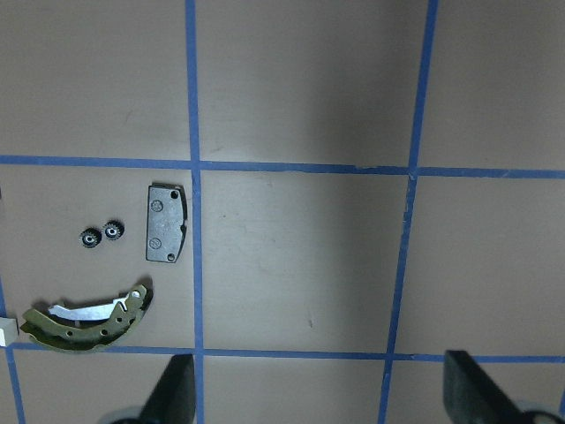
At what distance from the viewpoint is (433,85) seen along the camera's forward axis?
0.427 meters

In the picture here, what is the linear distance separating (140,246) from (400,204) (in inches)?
11.82

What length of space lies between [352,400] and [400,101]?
0.382m

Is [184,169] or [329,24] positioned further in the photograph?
[184,169]

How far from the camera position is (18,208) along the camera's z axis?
1.508 feet

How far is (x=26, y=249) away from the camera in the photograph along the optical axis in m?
0.474

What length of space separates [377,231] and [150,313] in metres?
0.289

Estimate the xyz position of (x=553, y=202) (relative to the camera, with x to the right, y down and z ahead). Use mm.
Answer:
(299, -10, 467)

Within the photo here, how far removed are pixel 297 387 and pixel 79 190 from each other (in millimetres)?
358

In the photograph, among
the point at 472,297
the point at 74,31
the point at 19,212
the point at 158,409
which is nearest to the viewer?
the point at 158,409

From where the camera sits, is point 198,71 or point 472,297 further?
point 472,297

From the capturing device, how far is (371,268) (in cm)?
48.8

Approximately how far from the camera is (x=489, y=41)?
0.414 meters

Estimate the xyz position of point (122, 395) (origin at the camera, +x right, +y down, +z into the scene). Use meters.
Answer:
(-0.218, 0.239, 0.536)

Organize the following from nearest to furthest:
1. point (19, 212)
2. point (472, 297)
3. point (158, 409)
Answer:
point (158, 409) < point (19, 212) < point (472, 297)

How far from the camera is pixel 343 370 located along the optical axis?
529mm

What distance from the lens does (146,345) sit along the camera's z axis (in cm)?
51.4

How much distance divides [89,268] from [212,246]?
5.78 inches

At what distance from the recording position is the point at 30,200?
457 mm

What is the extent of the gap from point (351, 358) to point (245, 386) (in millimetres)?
141

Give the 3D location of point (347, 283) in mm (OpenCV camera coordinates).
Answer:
(69, 87, 494)

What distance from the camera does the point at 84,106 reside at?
42.8cm

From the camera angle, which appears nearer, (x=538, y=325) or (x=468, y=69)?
(x=468, y=69)
